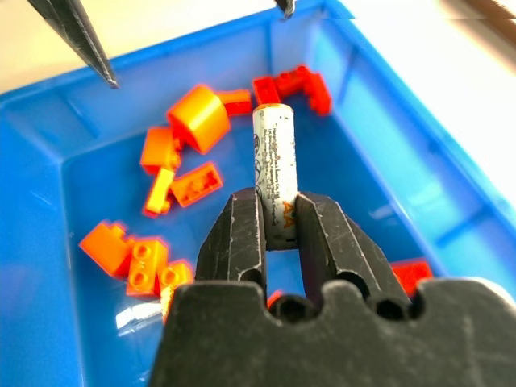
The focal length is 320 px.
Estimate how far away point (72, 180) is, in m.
0.223
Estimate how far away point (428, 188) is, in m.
0.167
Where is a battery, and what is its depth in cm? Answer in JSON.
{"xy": [272, 183], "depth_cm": 10.0}
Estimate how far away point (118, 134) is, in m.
0.231
